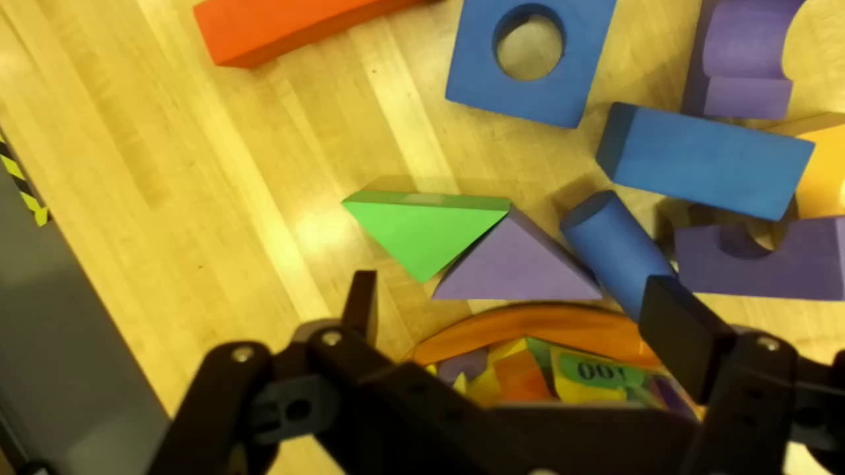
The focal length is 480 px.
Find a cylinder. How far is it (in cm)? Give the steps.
Location: (610, 245)
Edge pixels: (593, 274), (646, 233)
Size in pixels = sqrt((646 - 593)^2 + (274 - 233)^2) = 67 px
Real size: about 3.5 cm
Distance from the camera = focal length * real size / size in pixels = 480 * 3.5 / 67 = 25.1 cm
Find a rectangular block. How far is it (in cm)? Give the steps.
Location: (709, 161)
Edge pixels: (693, 202), (712, 121)
Size in pixels = sqrt((712 - 693)^2 + (202 - 121)^2) = 83 px
Real size: about 3.8 cm
Distance from the camera = focal length * real size / size in pixels = 480 * 3.8 / 83 = 22.0 cm
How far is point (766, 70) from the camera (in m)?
0.24
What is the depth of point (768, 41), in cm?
23.7
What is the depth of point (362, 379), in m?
0.09
